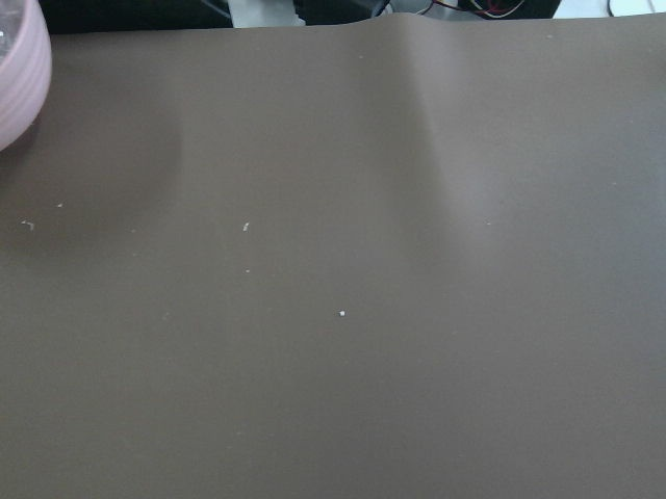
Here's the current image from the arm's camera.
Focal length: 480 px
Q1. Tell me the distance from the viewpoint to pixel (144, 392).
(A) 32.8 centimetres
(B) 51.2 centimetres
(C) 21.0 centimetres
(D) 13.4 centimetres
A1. (A) 32.8 centimetres

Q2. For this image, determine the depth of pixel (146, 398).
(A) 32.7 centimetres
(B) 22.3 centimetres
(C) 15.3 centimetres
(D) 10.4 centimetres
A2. (A) 32.7 centimetres

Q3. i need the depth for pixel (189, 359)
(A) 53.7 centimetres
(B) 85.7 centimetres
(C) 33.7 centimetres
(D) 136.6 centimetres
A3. (C) 33.7 centimetres

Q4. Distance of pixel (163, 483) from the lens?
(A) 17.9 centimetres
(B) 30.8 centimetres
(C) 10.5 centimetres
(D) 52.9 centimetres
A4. (B) 30.8 centimetres

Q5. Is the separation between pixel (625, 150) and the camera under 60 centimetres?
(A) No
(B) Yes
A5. (B) Yes

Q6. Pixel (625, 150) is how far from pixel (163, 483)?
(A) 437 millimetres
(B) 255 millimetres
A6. (A) 437 millimetres

